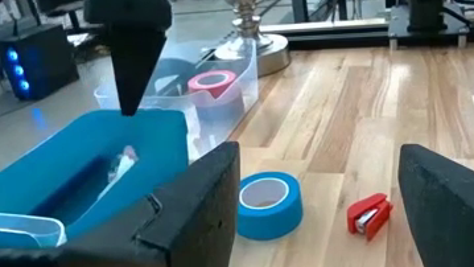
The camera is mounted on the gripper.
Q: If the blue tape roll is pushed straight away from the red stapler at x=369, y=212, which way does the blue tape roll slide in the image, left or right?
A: left
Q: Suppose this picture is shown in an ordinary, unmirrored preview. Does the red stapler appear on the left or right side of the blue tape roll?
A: right
